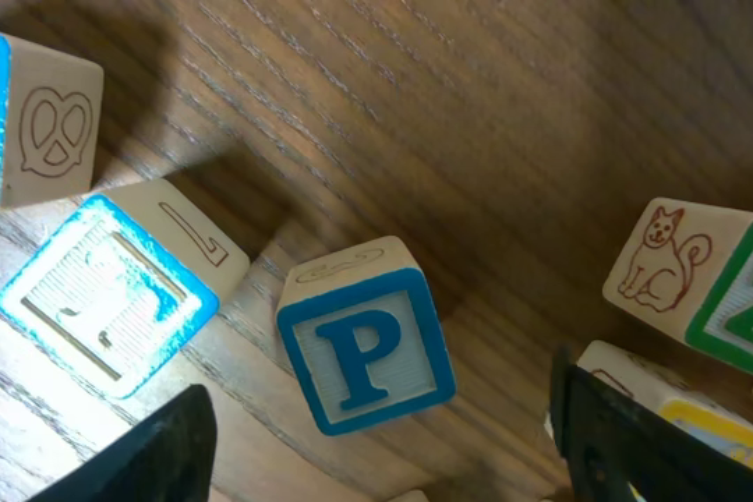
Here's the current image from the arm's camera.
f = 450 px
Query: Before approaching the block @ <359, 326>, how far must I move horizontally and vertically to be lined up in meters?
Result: left 0.002 m and up 0.022 m
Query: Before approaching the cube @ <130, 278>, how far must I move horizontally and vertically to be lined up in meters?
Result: left 0.043 m and up 0.033 m
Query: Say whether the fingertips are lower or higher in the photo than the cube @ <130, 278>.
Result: lower
